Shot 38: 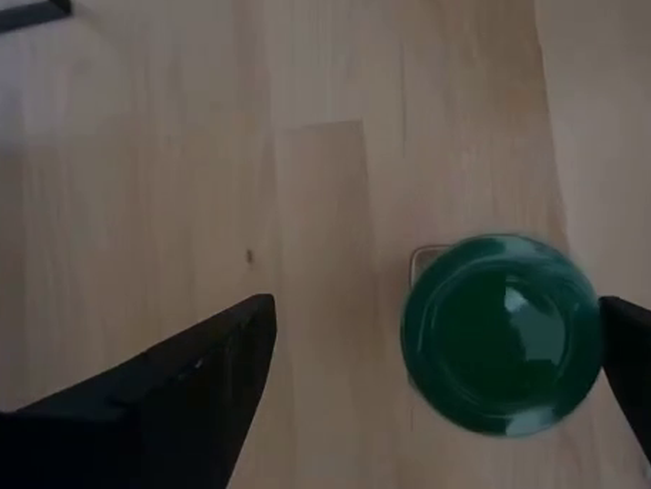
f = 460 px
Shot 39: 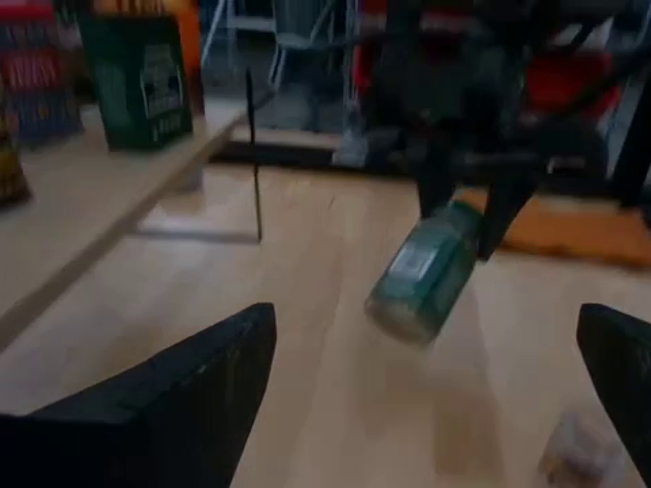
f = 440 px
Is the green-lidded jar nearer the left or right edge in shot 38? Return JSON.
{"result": "right"}
